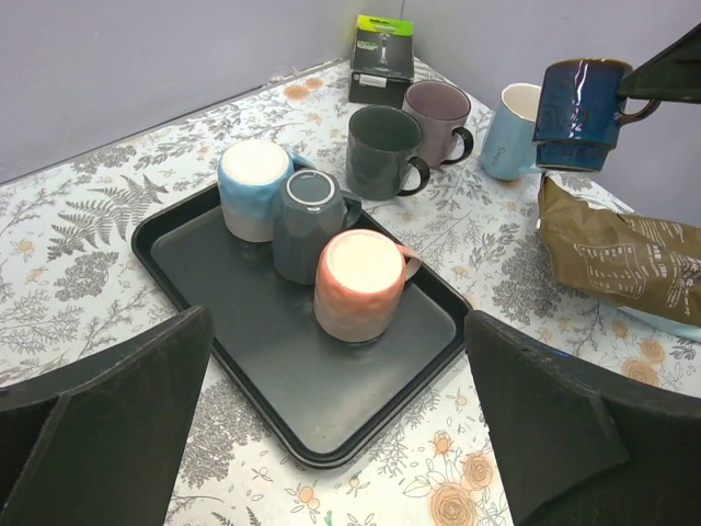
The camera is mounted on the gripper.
What does the grey mug at pixel [312, 210] measure across?
2.5 in
What distance separates the blue mug at pixel [507, 156] from the camera?
22.4 in
farther from camera: the grey mug at pixel [312, 210] or the navy mug at pixel [581, 119]?
the grey mug
